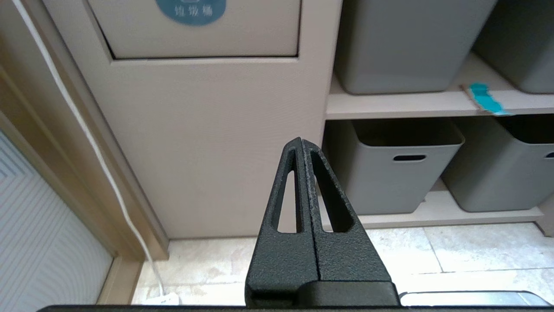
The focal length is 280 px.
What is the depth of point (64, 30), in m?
0.41
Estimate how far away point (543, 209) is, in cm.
87.3
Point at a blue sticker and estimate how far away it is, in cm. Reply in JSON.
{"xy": [191, 12], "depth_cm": 41.6}
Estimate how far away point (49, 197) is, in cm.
51.4
